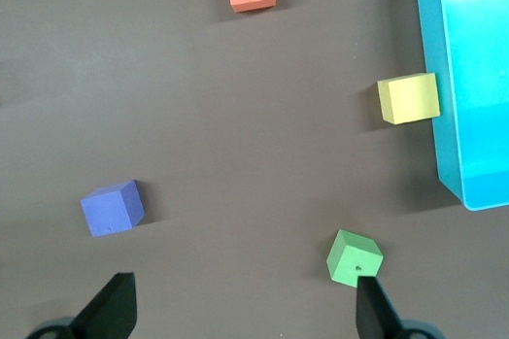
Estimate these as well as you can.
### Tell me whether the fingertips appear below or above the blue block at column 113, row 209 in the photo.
below

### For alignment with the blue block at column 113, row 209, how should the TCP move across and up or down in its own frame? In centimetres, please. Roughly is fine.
left 22 centimetres / down 7 centimetres

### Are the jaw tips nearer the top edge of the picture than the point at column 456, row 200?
no

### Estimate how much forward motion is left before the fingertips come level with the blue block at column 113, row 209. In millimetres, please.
370 millimetres

